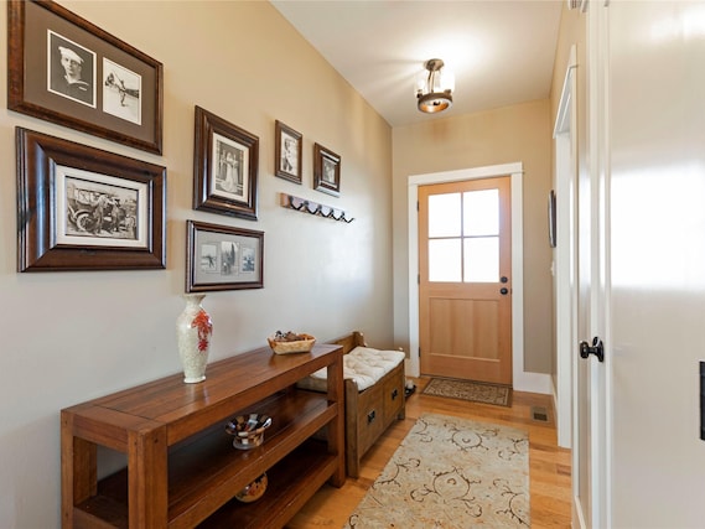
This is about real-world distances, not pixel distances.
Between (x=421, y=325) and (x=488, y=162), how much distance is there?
1781mm

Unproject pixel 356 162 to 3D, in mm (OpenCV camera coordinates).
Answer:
(34, -896, 3113)

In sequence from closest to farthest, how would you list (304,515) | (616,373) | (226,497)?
(616,373) → (226,497) → (304,515)

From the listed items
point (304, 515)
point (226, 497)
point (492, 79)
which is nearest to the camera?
point (226, 497)

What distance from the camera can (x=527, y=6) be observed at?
2100 millimetres

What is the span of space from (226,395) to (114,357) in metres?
0.44

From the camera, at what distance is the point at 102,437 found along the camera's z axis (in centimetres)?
103

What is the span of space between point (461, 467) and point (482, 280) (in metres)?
1.90

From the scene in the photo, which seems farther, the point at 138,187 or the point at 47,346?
the point at 138,187

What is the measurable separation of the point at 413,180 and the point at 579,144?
92.1 inches

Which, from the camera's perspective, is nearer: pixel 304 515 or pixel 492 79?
pixel 304 515

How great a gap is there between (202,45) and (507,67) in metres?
2.27

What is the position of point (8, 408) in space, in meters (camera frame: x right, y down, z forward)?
(-0.99, 0.41, 1.02)

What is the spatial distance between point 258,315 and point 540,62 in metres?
2.77

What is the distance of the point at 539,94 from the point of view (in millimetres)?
3176

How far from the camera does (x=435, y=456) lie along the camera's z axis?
7.12 ft

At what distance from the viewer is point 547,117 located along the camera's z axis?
3242 millimetres

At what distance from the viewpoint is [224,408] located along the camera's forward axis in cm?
121

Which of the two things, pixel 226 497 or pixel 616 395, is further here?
pixel 226 497

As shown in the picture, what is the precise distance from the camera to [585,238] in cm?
135

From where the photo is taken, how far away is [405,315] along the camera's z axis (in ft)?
12.6

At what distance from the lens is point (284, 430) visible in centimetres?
159

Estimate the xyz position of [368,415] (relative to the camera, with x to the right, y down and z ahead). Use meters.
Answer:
(0.10, 0.91, 2.13)
